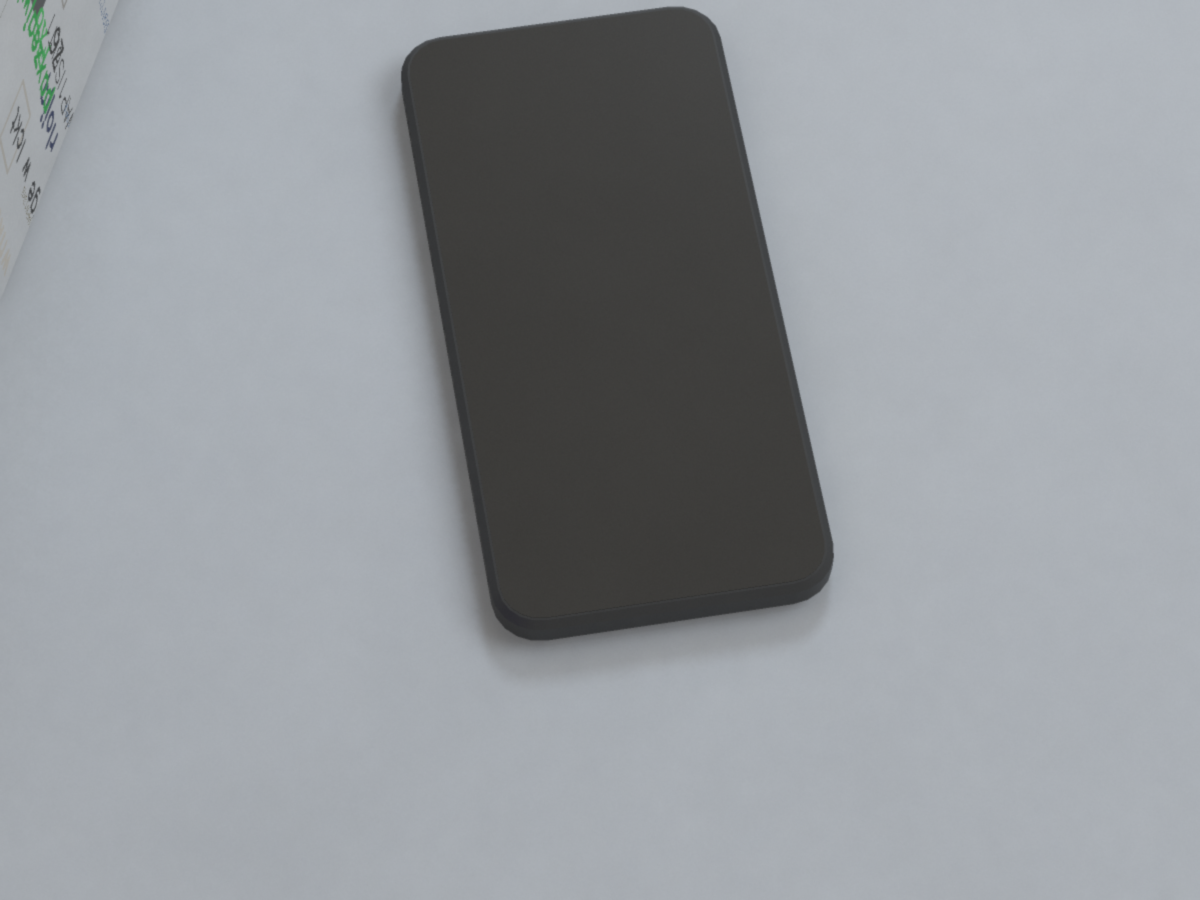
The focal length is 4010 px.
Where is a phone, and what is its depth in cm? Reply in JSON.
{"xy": [612, 325], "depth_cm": 85.6}
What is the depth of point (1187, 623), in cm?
83.3
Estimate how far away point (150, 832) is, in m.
0.808
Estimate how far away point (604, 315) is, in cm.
85.7
